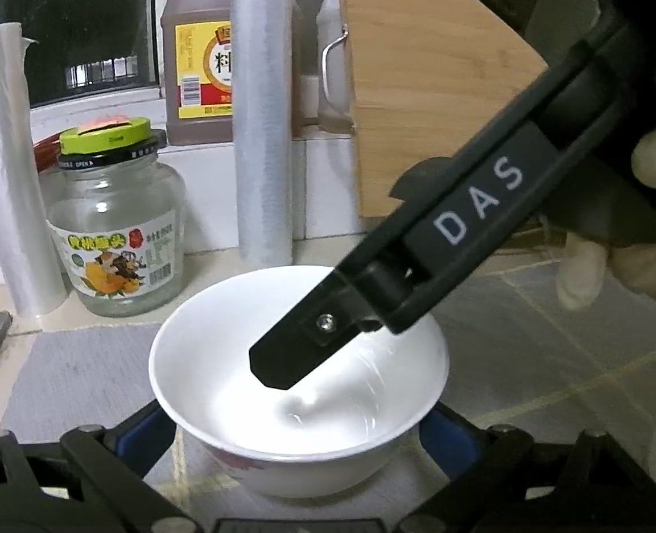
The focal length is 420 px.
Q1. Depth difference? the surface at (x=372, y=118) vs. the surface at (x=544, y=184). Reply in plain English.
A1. About 11 inches.

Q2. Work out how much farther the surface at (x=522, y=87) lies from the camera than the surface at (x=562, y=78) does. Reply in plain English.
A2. About 13 inches.

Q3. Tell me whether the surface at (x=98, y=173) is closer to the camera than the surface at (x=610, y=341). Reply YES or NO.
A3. YES

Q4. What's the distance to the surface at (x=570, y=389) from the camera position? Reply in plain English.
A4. Around 10 inches.

